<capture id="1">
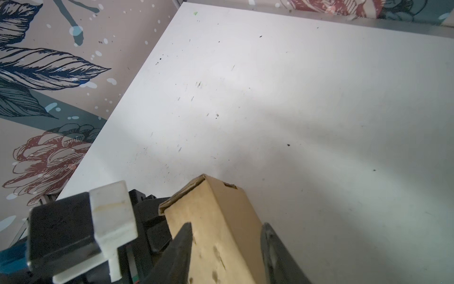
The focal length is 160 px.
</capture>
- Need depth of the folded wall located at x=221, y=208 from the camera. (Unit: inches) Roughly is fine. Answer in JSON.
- {"value_in": 5}
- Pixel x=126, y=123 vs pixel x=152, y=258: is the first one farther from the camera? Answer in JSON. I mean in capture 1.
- {"value": true}
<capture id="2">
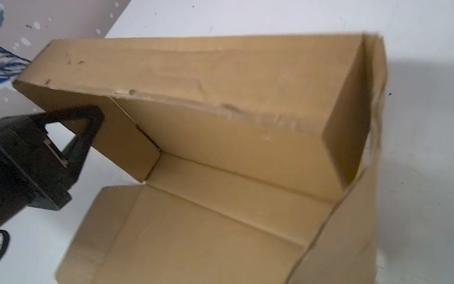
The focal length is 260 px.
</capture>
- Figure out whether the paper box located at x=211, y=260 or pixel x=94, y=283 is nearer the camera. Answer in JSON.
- {"value": "paper box located at x=211, y=260"}
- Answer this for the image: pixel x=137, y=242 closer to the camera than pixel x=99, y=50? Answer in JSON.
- {"value": false}
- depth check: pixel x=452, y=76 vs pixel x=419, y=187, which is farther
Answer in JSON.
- {"value": "pixel x=452, y=76"}
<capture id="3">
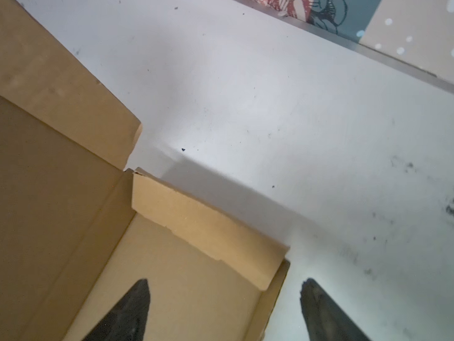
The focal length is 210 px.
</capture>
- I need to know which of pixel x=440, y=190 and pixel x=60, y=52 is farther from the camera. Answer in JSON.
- {"value": "pixel x=440, y=190"}
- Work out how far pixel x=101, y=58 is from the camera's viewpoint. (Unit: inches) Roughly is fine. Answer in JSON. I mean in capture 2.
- {"value_in": 8}
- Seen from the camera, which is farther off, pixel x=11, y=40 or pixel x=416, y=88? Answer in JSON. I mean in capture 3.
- {"value": "pixel x=416, y=88"}
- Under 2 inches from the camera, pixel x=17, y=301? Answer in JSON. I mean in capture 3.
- {"value": false}
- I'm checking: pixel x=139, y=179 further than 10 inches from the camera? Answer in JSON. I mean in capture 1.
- {"value": true}
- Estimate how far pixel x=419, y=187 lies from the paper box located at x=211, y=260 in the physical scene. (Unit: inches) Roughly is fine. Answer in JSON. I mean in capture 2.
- {"value_in": 8}
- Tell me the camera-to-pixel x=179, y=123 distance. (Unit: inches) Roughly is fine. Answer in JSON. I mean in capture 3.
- {"value_in": 11}
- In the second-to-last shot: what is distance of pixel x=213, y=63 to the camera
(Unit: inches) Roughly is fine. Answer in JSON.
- {"value_in": 5}
